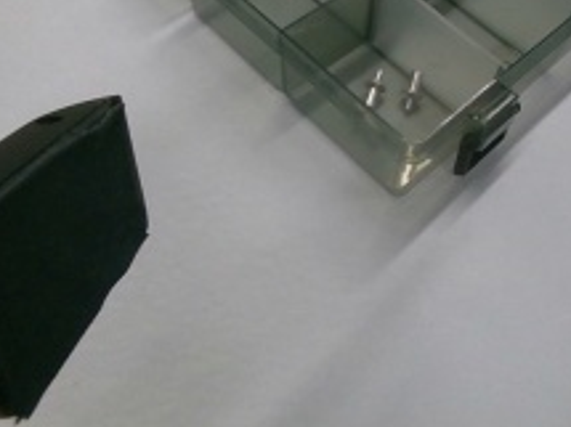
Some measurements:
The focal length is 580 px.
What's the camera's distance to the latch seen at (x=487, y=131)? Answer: 19 centimetres.
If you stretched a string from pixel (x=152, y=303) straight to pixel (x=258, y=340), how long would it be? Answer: My estimate is 4 centimetres.
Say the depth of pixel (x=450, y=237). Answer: 20 centimetres.
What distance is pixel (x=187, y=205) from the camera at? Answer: 22 centimetres from the camera.
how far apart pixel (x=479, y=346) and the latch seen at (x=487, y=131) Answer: Somewhere around 7 centimetres.
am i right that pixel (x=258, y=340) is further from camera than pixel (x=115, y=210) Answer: yes
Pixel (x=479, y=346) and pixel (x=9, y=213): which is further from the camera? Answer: That would be pixel (x=479, y=346).
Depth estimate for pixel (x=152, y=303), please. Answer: Maybe 20 centimetres.
